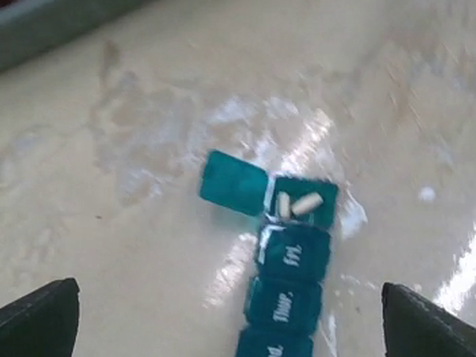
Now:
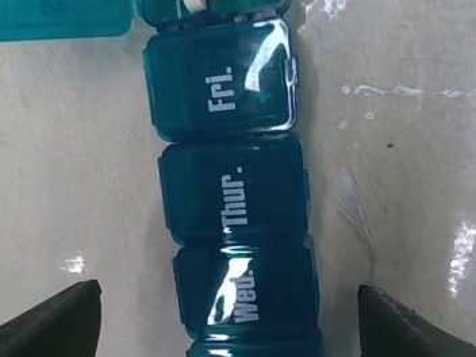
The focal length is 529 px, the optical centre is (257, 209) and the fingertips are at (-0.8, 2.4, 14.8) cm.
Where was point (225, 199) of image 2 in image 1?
[278, 305]
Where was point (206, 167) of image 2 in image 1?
[273, 287]
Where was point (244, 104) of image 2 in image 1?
[302, 265]
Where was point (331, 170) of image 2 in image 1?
[325, 314]
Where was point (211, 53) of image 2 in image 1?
[293, 237]
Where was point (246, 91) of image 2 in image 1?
[304, 259]
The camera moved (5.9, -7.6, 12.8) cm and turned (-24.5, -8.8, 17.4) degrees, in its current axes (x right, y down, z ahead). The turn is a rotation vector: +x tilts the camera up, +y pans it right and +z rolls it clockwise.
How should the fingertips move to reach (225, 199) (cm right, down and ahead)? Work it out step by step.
Same point in image 1: (278, 305)
Lens distortion: small
Without the rotation = (278, 305) rotated by (24.5, 8.8, -17.4) degrees = (355, 53)
Disparity in y = 53 − 199 = -146 px
Pixels from centre = 53 − 209 = -156 px
Depth = (focal length × move down − pixels from centre × move ahead) ÷ disparity = (529 × (-7.6) − (-156) × 12.8) ÷ (-146) = (-4020.4 − (-1996.8)) ÷ (-146) = -2023.6 ÷ (-146) = 13.9 cm
Right of the camera = (x − centre x) × depth ÷ focal length = (225 − 257) × 13.9 ÷ 529 = -0.8 cm
Down from the camera = (y − centre y) × depth ÷ focal length = (199 − 209) × 13.9 ÷ 529 = -0.3 cm
Offset = (right, down, depth) − fingertips = (-0.8, -0.3, 13.9) − (-0.8, 2.4, 14.8) = (0.0, -2.7, -0.9) cm
Between the fingers? no
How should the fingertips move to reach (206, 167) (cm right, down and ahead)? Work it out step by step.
Same point in image 1: (273, 287)
Lens distortion: small
Without the rotation = (273, 287) rotated by (24.5, 8.8, -17.4) degrees = (345, 37)
Disparity in x = 345 − 206 = 139 px
Pixels from centre = 345 − 257 = 88 px
Depth = (focal length × move right − pixels from centre × move ahead) ÷ disparity = (529 × 5.9 − 88 × 12.8) ÷ 139 = (3121.1 − 1126.4) ÷ 139 = 1994.7 ÷ 139 = 14.4 cm
Right of the camera = (x − centre x) × depth ÷ focal length = (206 − 257) × 14.4 ÷ 529 = -1.4 cm
Down from the camera = (y − centre y) × depth ÷ focal length = (167 − 209) × 14.4 ÷ 529 = -1.1 cm
Offset = (right, down, depth) − fingertips = (-1.4, -1.1, 14.4) − (-0.8, 2.4, 14.8) = (-0.6, -3.5, -0.4) cm
Between the fingers? no
